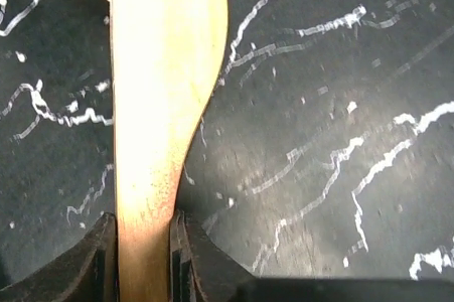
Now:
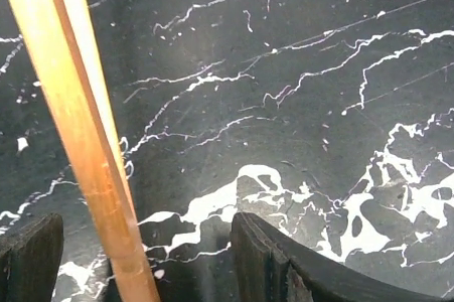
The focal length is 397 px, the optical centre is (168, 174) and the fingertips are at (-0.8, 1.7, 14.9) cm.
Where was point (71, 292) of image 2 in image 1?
out of view
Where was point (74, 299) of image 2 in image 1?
out of view
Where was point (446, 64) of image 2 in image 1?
[453, 154]
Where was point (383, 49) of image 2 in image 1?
[368, 159]
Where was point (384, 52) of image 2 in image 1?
[371, 163]
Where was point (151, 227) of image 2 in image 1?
out of view
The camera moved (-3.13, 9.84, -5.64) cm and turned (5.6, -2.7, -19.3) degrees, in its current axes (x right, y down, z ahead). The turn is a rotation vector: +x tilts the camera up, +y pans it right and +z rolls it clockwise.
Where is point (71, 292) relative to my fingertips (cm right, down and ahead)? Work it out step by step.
In image 1: out of view, so can't triangulate
Depth by eye ≈ 19.0 cm
Right of the camera = (x - centre x) * depth / focal length = (71 - 168) * 19.0 / 397 = -4.6 cm
Down from the camera = (y - centre y) * depth / focal length = (292 - 174) * 19.0 / 397 = 5.6 cm
From the fingertips = (right, down, depth) - fingertips = (-4.6, 5.6, 19.0) - (-0.8, 1.7, 14.9) = (-3.8, 3.9, 4.1) cm
Is that point where the fingertips would close? no
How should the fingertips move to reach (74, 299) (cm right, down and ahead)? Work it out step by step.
In image 1: out of view, so can't triangulate
Depth by eye ≈ 18.9 cm
Right of the camera = (x - centre x) * depth / focal length = (74 - 168) * 18.9 / 397 = -4.5 cm
Down from the camera = (y - centre y) * depth / focal length = (299 - 174) * 18.9 / 397 = 6.0 cm
From the fingertips = (right, down, depth) - fingertips = (-4.5, 6.0, 18.9) - (-0.8, 1.7, 14.9) = (-3.7, 4.3, 4.0) cm
Is that point where the fingertips would close? no
